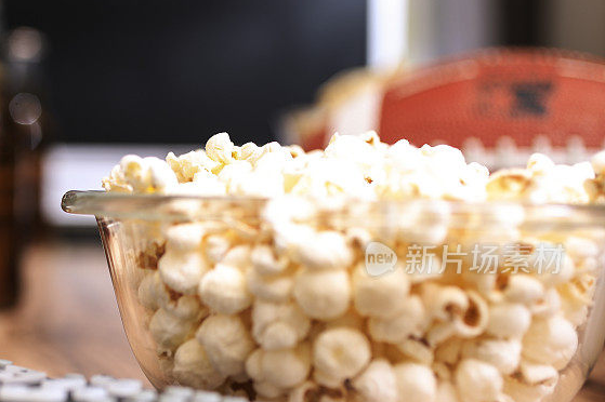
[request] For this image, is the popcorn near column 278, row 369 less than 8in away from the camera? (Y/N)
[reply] N
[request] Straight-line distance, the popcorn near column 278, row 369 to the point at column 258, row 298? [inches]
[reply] 0.9in
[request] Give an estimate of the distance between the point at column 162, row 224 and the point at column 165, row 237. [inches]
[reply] Somewhere around 0.2in.
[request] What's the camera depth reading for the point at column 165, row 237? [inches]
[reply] Approximately 17.1in.
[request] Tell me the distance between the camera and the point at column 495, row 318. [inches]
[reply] Roughly 16.2in.
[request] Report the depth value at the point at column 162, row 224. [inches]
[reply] 17.0in, roughly.
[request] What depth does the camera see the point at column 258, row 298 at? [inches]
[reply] Maybe 16.2in.
